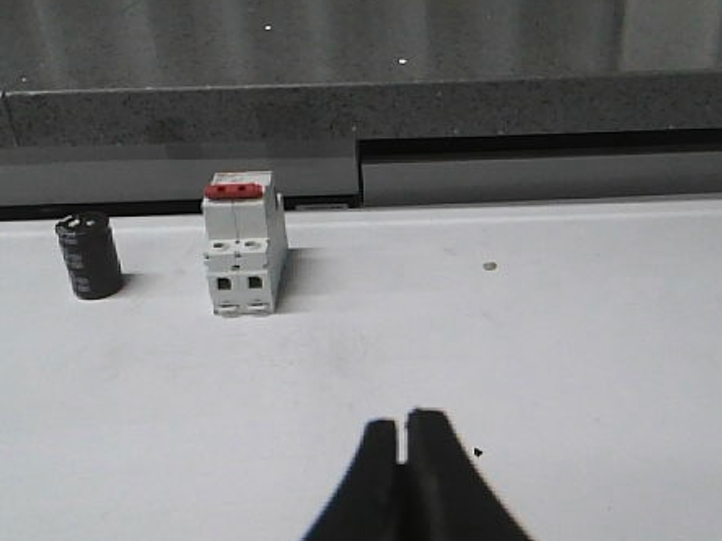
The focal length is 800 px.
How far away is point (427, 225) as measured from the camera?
1.818ft

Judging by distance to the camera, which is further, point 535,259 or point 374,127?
point 374,127

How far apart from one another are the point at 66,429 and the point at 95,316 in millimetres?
98

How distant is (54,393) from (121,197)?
0.202 metres

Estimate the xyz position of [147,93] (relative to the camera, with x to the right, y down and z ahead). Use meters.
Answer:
(-0.141, -0.117, 0.538)

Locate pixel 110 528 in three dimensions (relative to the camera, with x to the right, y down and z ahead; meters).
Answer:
(-0.102, 0.105, 0.337)

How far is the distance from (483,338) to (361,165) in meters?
0.189

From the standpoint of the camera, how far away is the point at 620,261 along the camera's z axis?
49.9cm

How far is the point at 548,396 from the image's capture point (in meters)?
0.390

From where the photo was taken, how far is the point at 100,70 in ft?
1.893

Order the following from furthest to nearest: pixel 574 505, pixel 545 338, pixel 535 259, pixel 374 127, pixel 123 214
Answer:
pixel 123 214, pixel 374 127, pixel 535 259, pixel 545 338, pixel 574 505

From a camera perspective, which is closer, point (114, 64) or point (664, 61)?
point (664, 61)

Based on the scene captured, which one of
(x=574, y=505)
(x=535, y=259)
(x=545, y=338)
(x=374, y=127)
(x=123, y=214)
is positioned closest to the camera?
(x=574, y=505)

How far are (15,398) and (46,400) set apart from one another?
16 mm

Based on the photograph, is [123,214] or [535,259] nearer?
[535,259]

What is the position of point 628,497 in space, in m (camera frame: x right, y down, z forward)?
(0.111, 0.094, 0.332)

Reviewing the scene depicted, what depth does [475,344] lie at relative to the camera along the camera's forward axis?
16.99 inches

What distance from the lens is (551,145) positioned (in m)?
0.572

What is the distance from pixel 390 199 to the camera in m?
0.583

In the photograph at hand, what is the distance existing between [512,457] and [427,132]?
26.1cm

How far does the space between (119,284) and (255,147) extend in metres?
0.133

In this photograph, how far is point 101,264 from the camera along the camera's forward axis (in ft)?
1.576

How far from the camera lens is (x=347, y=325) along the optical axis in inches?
17.94
